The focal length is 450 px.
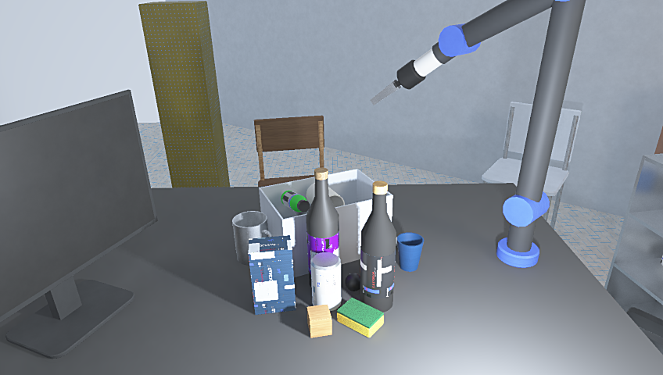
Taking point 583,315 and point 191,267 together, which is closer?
point 583,315

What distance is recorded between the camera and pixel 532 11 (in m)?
0.982

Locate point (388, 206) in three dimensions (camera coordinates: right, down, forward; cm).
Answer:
(15.0, 5.0, 117.5)

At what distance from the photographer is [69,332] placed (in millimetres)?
958

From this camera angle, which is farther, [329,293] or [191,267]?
[191,267]

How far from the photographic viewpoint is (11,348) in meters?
0.933

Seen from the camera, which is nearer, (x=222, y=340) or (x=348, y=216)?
(x=222, y=340)

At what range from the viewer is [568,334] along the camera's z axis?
0.938 meters

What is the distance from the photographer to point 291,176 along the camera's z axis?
2886mm

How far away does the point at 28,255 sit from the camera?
891 mm

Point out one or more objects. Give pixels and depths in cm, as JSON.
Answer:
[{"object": "box", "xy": [272, 274], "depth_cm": 97.2}, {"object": "sponge", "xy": [360, 317], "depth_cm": 95.2}, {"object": "mug", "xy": [249, 232], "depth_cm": 114.3}, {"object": "ball", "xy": [353, 282], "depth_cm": 105.8}]

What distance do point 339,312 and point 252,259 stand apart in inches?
8.57

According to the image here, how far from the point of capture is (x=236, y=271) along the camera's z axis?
45.79 inches

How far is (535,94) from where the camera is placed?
3.310 feet

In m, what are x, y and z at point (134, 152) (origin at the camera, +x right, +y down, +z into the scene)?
(-0.481, -0.085, 1.102)

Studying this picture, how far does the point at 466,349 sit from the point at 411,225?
1.648 ft

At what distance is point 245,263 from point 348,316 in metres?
0.356

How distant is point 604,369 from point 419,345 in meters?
0.346
